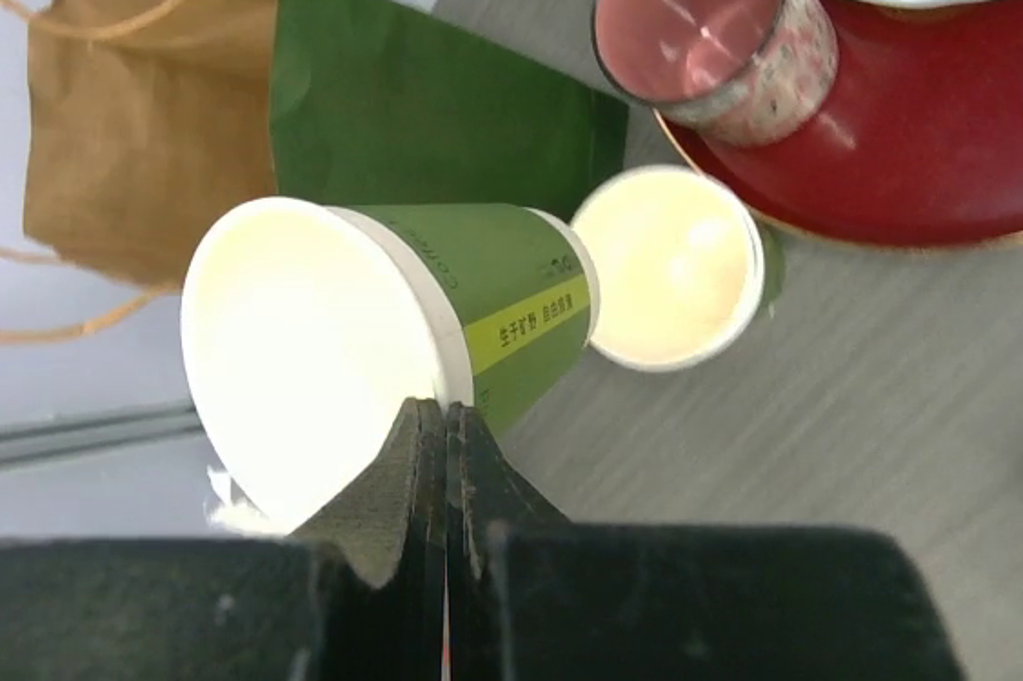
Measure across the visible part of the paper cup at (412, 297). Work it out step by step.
True size ≈ 12.2 cm
Edges: (194, 402), (564, 225)
Size in the image = √((564 - 194)² + (402 - 225)²) = 410 px
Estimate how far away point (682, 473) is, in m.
0.437
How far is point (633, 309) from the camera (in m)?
0.320
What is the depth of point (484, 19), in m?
0.508
